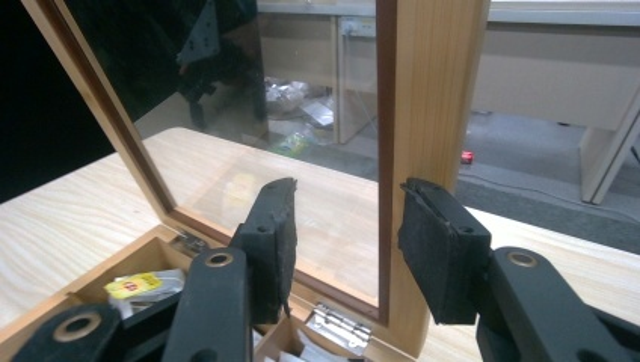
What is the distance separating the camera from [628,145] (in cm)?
118.5

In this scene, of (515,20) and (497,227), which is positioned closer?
(497,227)

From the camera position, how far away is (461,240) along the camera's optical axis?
69 millimetres

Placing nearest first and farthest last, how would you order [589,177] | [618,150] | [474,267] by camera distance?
1. [474,267]
2. [618,150]
3. [589,177]

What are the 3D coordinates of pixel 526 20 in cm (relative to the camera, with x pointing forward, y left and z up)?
(116.7, -74.0, 57.6)

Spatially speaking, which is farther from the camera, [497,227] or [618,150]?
[618,150]

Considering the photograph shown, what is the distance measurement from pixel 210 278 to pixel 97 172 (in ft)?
1.783

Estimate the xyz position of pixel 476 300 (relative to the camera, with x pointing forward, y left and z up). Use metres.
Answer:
(0.071, -0.034, -0.026)

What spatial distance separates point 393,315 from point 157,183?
0.194 meters

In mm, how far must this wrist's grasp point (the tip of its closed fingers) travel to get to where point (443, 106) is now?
45

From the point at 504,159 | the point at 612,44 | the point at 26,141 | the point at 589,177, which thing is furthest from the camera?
the point at 504,159

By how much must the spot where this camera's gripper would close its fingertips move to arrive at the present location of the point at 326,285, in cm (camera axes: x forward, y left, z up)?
(8.9, 0.4, -5.8)

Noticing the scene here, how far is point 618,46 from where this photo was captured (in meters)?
1.106

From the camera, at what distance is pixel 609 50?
44.20 inches

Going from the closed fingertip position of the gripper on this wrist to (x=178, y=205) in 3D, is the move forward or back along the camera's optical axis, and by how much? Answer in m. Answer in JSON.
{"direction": "forward", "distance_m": 0.153}

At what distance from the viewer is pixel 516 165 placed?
1.561 metres

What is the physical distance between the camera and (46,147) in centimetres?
72.5

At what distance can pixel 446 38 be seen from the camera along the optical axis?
7.5 cm

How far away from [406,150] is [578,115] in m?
1.545

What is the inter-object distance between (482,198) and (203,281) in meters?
1.485

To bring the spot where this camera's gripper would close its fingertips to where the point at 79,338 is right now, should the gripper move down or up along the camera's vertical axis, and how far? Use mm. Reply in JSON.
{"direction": "down", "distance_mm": 18}

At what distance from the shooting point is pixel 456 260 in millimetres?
70

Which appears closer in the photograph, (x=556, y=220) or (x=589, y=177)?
(x=556, y=220)

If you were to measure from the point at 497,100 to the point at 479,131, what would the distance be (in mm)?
524

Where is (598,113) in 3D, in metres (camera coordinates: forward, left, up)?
(1.232, -1.056, 0.254)

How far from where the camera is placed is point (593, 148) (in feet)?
4.663

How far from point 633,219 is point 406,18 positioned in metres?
1.658
